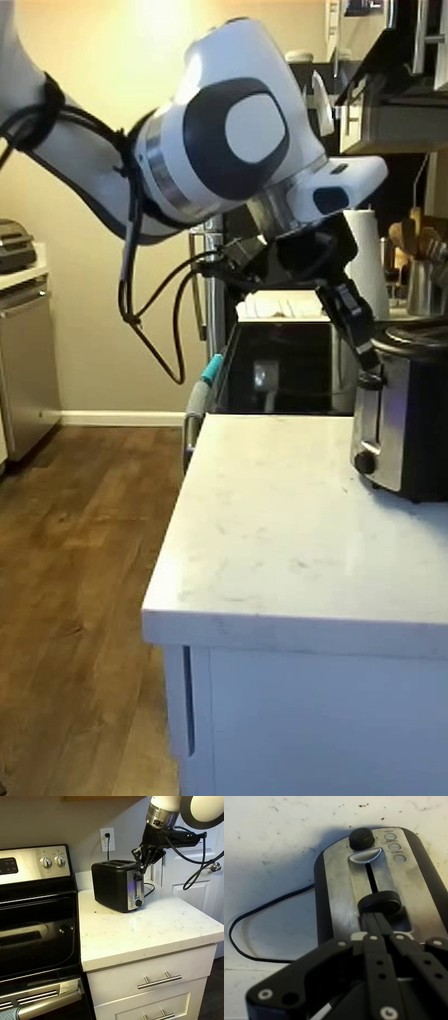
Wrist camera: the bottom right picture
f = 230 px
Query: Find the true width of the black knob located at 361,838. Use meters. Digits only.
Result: 0.027
